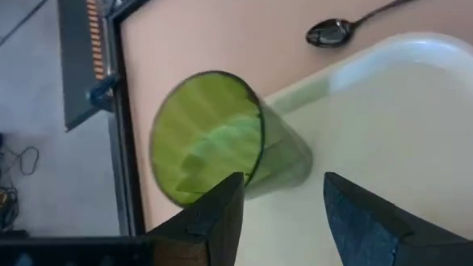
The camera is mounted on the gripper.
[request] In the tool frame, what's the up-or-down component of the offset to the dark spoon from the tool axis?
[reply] Up 6.4 centimeters
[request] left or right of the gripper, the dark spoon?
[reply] Right
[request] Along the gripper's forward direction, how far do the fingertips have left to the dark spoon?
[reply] 22.0 centimeters
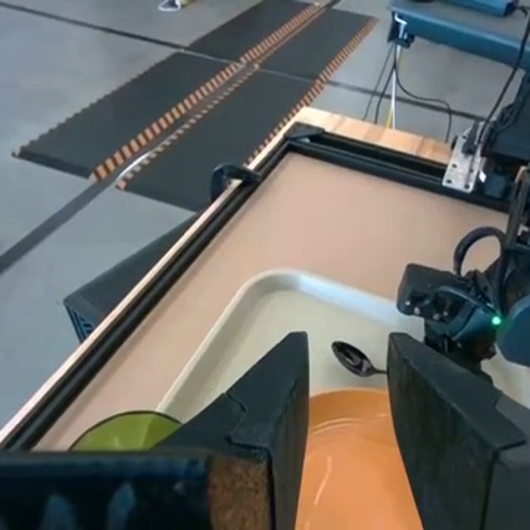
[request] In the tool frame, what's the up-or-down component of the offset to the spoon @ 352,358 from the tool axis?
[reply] Down 22.3 centimeters
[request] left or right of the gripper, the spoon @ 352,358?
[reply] Right
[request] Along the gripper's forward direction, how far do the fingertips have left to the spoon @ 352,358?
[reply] 38.0 centimeters
